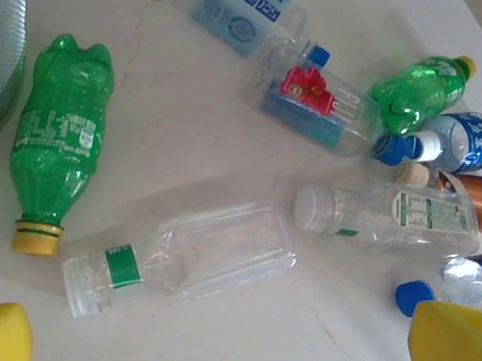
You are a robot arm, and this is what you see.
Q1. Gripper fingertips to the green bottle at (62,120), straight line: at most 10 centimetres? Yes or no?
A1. no

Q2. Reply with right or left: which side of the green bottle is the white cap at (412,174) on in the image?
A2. right

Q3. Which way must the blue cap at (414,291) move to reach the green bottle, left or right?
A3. left

